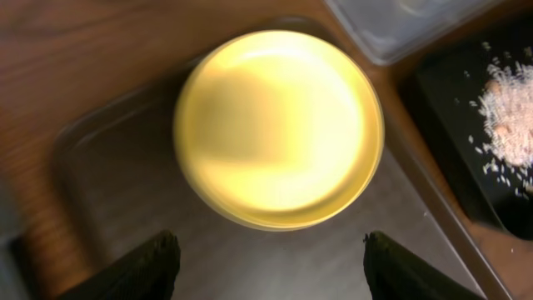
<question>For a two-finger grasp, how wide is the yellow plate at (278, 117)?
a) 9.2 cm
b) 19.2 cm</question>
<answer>b)</answer>
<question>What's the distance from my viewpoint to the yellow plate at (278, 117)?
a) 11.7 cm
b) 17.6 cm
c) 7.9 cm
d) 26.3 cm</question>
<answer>d)</answer>
